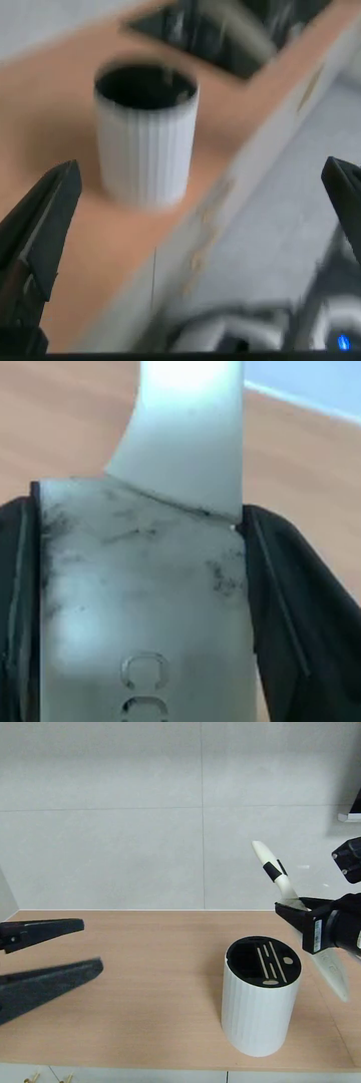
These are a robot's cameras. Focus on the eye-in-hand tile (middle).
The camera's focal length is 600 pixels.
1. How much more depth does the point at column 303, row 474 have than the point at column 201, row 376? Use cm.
51.5
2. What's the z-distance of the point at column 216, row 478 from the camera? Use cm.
13.3
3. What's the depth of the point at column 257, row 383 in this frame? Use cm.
67.1
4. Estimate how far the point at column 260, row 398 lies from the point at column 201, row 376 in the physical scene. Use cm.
57.1
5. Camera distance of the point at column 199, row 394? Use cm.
13.4
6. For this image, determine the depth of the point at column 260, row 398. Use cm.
68.7
